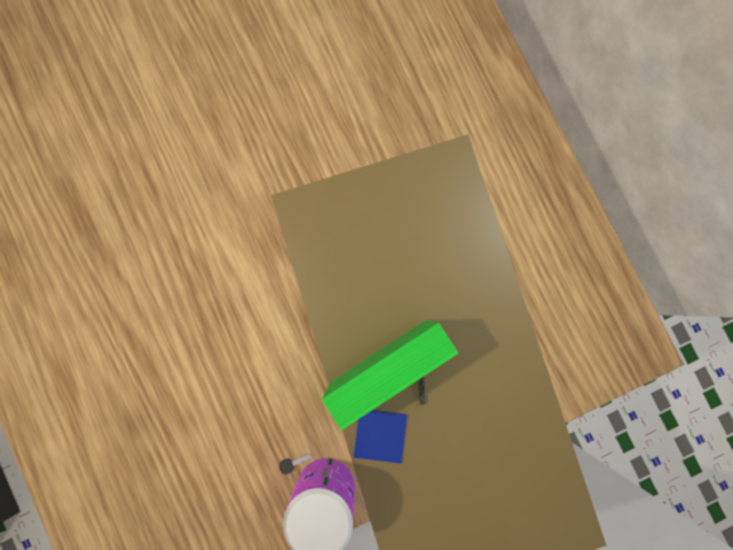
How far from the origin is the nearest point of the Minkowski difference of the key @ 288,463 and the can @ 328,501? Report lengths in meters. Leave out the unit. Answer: 0.005
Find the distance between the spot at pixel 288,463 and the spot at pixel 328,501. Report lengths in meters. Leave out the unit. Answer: 0.122
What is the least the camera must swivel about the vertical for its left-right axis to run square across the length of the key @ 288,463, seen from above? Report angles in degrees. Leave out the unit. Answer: 67
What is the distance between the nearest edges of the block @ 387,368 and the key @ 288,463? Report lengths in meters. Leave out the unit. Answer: 0.073
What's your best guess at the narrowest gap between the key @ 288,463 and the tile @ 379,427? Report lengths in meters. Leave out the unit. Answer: 0.054
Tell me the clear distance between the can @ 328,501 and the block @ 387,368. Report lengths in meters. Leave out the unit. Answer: 0.065
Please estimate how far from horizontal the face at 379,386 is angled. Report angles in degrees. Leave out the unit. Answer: 0
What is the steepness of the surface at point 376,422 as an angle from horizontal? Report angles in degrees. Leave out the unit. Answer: 0
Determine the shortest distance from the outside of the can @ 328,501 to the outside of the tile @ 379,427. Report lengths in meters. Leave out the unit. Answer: 0.014
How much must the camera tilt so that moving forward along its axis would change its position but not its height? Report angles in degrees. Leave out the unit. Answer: 86
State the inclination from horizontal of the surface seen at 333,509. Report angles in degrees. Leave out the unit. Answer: 0
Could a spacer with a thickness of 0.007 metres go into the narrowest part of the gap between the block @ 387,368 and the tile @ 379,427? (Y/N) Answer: Y
